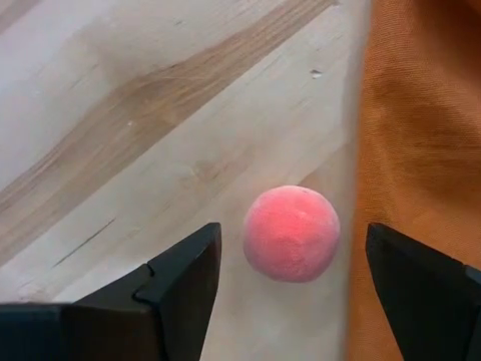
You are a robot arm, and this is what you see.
To retreat from the orange cloth @ 474,135, should a gripper at the image's centre head left or right in the picture?
left
Would a gripper nudging the orange cloth @ 474,135 straight to the image's vertical midline push it left or right?
left
